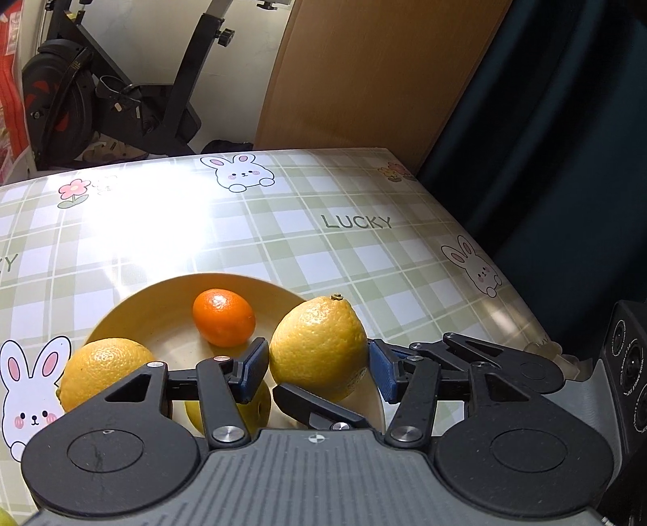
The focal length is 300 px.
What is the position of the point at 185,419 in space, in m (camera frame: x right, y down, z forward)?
(-0.076, 0.085, 0.150)

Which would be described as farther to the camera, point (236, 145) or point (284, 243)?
point (236, 145)

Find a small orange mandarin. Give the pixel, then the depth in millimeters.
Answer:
(223,318), 170 millimeters

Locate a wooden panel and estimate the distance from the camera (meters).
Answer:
(364, 81), 0.405 meters

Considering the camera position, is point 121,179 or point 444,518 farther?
point 121,179

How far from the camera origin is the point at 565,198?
289 millimetres

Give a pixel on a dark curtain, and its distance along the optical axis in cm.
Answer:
[566,162], 27.8 cm

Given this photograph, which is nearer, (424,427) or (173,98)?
(424,427)

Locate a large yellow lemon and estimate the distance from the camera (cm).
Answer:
[320, 344], 13.4 cm

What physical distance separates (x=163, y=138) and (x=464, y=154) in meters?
0.814

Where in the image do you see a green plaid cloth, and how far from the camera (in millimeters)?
[364, 251], 297 millimeters

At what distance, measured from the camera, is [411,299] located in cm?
27.4

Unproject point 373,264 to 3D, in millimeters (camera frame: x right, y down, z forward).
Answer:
(54, -8, 289)

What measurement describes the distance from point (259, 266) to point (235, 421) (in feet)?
0.619

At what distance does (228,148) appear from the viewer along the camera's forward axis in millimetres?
1026

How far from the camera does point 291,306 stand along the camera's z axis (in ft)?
0.671

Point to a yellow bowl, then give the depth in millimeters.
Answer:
(134, 300), 165 millimeters

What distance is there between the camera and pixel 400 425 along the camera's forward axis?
6.3 centimetres

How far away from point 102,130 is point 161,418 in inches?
43.05

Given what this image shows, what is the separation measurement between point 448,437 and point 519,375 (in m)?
0.114

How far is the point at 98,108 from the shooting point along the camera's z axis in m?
0.663

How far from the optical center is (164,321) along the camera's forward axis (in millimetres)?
179

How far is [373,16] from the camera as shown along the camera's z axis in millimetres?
317
